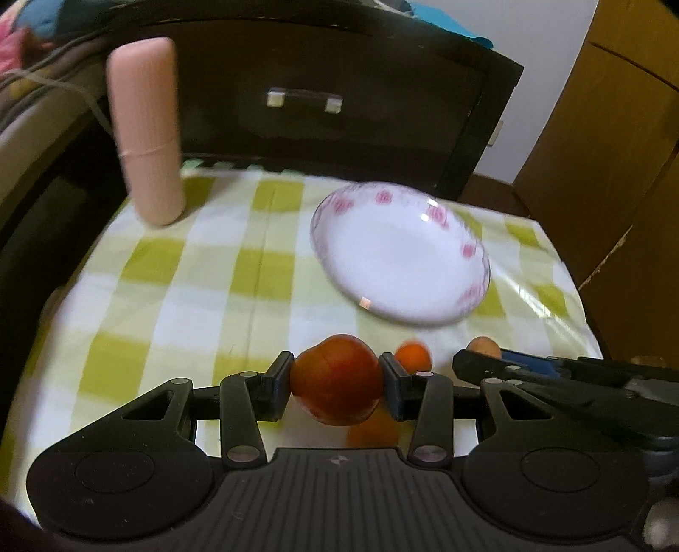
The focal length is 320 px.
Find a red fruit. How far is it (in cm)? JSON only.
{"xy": [338, 380], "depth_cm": 12.4}
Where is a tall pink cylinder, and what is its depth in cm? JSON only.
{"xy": [147, 132], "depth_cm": 21.0}
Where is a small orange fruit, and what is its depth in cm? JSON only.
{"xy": [414, 357], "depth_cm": 23.5}
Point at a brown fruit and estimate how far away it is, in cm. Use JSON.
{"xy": [484, 346], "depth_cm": 18.2}
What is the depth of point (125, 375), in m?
0.197
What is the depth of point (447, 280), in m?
0.315
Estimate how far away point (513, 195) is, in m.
0.922
